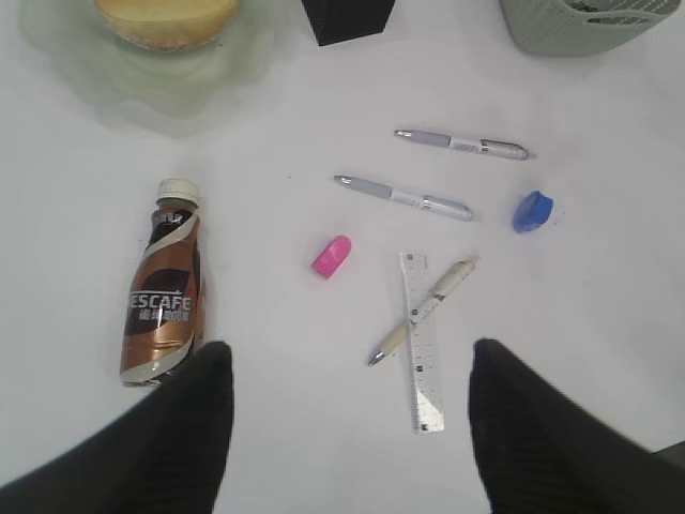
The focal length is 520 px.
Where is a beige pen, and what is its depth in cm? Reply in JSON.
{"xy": [462, 268], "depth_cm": 49.1}
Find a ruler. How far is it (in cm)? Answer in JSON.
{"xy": [426, 391], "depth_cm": 46.5}
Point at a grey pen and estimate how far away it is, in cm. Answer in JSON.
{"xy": [441, 206], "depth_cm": 50.3}
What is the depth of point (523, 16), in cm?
53.1
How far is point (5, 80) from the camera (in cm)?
46.0
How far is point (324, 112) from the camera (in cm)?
50.9
